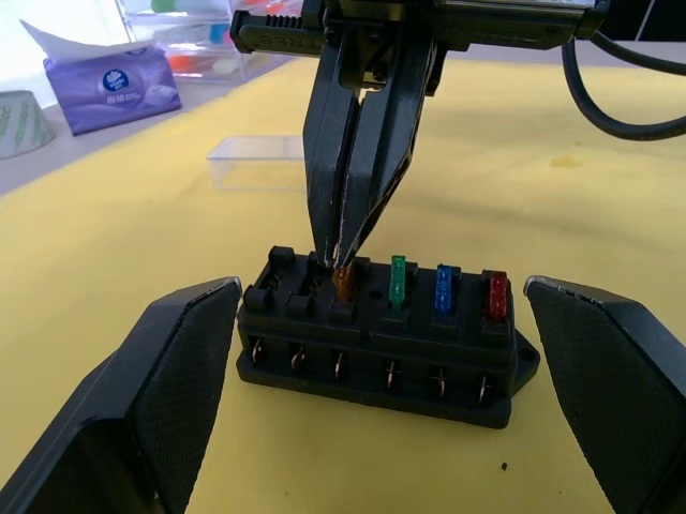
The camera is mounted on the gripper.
Which is nearer to us in this shot, the spot at 75,97 or the black fuse box at 386,347? Tell me briefly.
Answer: Going with the black fuse box at 386,347.
What's the depth to the spot at 361,305? Tell me briefly.
Answer: 144 mm.
Find the distance between the spot at 341,201 and the camera. Answer in a sentence.
Answer: It's roughly 131 mm from the lens.
